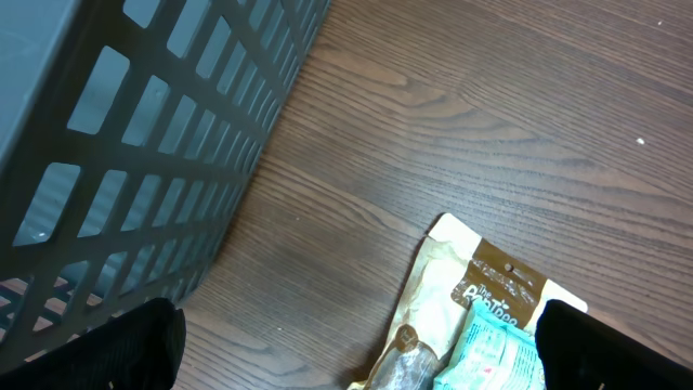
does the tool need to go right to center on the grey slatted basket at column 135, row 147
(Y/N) N
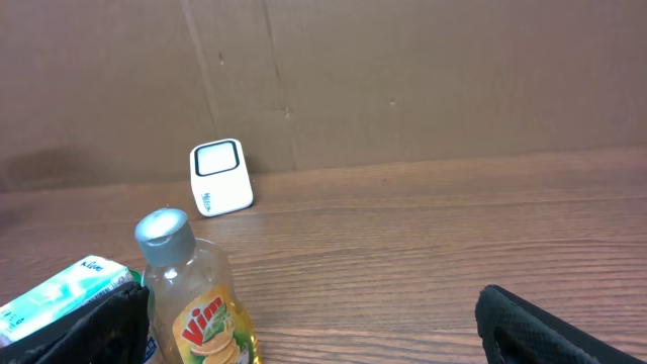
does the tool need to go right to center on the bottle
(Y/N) N
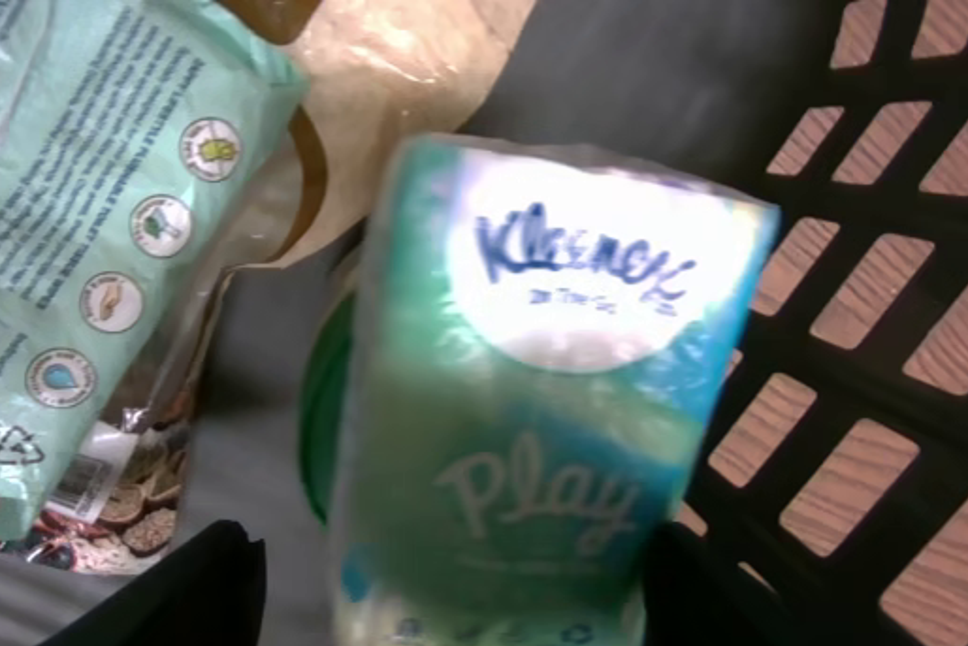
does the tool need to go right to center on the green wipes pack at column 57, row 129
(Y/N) N
